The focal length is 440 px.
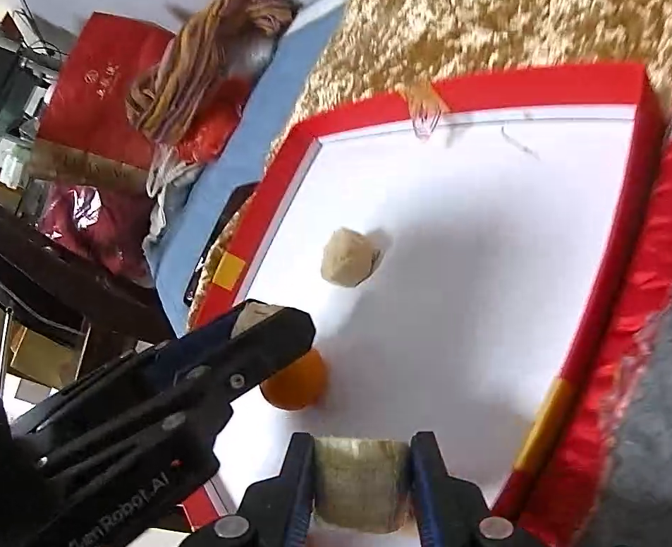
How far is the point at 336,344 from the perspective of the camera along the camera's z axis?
0.206m

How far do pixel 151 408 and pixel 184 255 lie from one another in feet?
1.464

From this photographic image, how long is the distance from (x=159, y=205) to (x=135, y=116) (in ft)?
0.530

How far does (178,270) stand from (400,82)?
37.5cm

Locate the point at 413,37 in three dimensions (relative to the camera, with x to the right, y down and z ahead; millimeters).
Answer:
(53, -174, 281)

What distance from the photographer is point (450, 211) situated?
0.604 ft

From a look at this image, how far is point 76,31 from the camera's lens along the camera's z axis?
3.379 feet

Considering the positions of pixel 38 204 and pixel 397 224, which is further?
pixel 38 204

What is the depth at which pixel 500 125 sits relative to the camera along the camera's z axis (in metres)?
0.181

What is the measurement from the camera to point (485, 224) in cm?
16.6

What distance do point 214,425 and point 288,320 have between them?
2.05 inches

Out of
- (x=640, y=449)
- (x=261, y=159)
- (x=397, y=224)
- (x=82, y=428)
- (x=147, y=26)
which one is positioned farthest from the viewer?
(x=147, y=26)

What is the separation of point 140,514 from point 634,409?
123 millimetres

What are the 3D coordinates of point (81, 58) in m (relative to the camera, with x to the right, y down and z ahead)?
(-0.477, -0.423, 0.647)

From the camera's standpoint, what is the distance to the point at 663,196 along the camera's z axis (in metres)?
0.101

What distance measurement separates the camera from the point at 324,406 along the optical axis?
0.195 metres

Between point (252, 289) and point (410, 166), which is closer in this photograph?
point (410, 166)

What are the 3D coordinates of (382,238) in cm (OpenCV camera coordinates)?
(2.3, -1.7, 21.3)

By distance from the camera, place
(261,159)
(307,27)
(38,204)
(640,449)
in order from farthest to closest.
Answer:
(38,204), (307,27), (261,159), (640,449)

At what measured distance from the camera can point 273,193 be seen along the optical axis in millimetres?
318

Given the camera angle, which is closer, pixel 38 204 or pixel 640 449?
pixel 640 449

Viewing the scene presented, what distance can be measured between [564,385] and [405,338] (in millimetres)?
85

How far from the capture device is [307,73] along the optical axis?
0.445m
